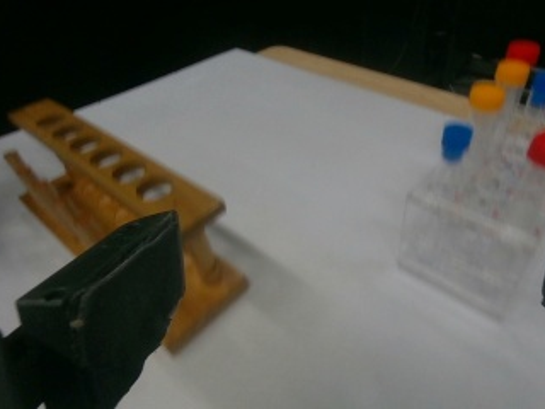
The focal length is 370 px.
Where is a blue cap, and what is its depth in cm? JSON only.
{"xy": [458, 130], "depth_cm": 20.4}
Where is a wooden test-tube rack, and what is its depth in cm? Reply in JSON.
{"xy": [116, 188], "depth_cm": 23.1}
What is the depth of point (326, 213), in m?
0.330
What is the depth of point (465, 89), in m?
1.820
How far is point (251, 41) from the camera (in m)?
1.405
